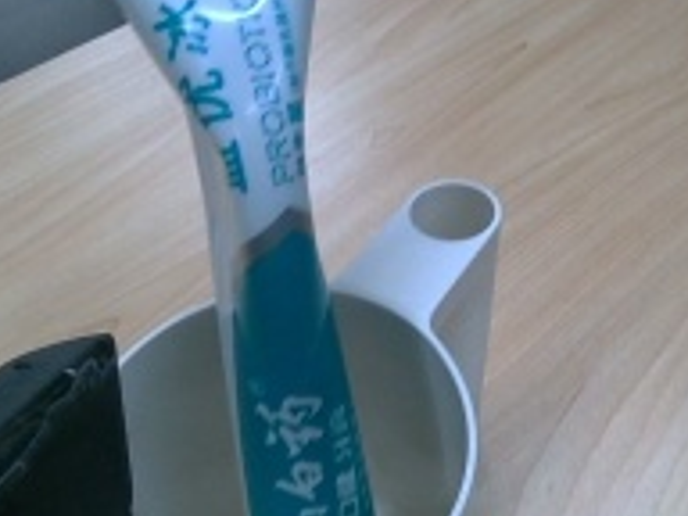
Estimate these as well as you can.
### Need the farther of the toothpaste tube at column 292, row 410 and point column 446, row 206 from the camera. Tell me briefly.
Point column 446, row 206.

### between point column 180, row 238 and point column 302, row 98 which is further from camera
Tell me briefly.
My answer is point column 180, row 238.

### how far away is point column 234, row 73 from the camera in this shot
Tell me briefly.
I'd say 116 mm.

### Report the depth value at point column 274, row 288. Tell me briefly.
The camera is 127 mm from point column 274, row 288.

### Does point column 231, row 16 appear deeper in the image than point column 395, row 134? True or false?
False

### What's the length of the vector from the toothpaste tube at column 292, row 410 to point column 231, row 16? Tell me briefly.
The distance is about 64 mm.

